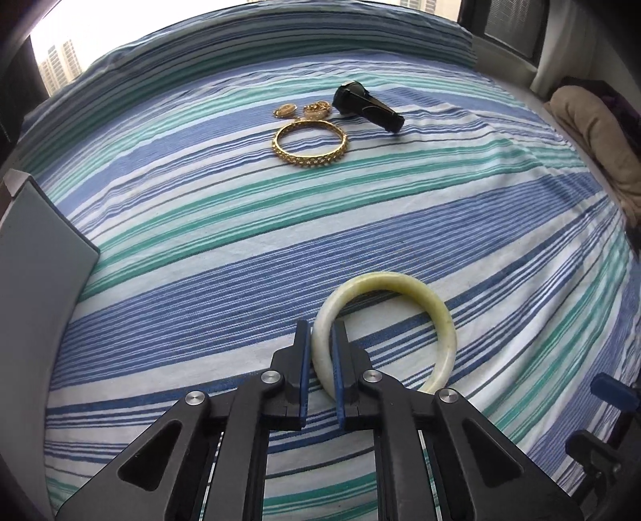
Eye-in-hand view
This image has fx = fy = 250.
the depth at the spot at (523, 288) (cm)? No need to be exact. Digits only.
14

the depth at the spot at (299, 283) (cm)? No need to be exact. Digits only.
14

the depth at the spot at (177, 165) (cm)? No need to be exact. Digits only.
19

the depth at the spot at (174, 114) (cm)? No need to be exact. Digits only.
25

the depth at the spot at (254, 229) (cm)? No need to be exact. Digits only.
16

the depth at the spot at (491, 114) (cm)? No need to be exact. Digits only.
27

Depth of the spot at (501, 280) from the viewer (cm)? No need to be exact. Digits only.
14

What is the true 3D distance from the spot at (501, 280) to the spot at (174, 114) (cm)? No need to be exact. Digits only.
41

